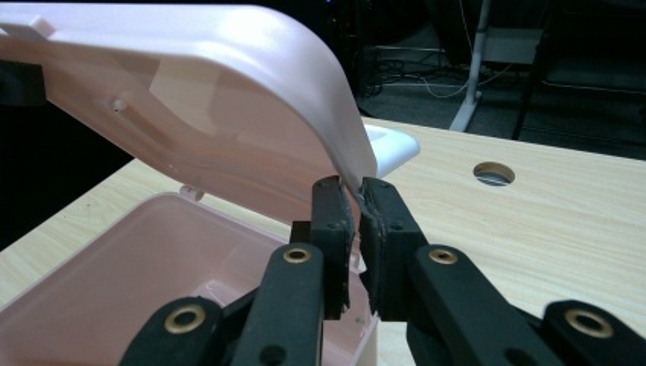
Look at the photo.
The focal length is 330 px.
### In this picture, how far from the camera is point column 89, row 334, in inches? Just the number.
10.1

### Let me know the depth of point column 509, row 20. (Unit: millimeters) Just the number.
1445

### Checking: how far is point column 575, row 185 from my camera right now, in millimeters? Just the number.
393

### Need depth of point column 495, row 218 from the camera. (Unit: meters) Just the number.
0.372

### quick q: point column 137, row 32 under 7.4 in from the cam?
yes

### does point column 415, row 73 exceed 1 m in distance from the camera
yes

